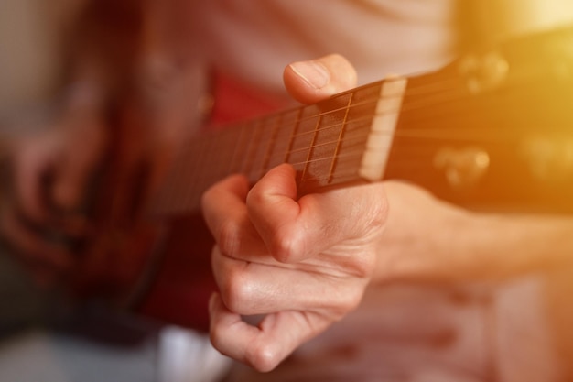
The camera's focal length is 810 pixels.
Operator: Teleop here, how wide is the fretboard so I can set the jaws? [centimeters] Roughly is fine. Leave out the unit.
Robot: 4
